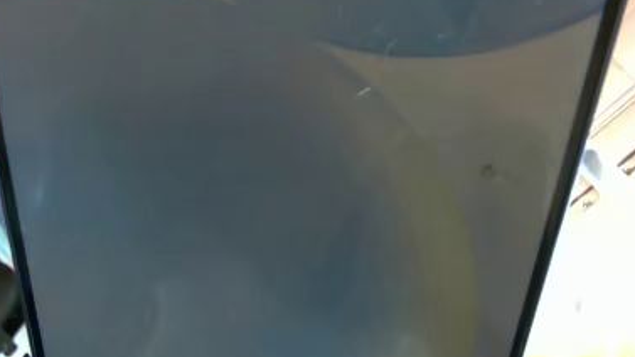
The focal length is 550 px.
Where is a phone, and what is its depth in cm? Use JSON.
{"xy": [292, 201], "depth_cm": 7.6}
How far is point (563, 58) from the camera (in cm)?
6.7
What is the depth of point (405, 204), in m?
0.075
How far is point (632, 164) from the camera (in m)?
0.874
